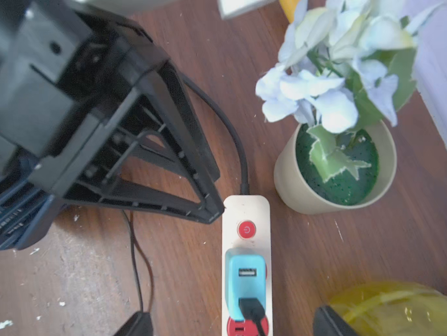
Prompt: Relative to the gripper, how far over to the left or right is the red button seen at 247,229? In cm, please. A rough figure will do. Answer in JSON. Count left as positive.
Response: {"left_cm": -2}

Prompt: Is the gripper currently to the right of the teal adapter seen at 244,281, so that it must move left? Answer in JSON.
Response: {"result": false}

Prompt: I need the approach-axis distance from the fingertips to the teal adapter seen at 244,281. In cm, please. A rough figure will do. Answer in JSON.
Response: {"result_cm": 6}

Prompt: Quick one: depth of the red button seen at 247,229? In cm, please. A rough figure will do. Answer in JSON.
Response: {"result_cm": 20}

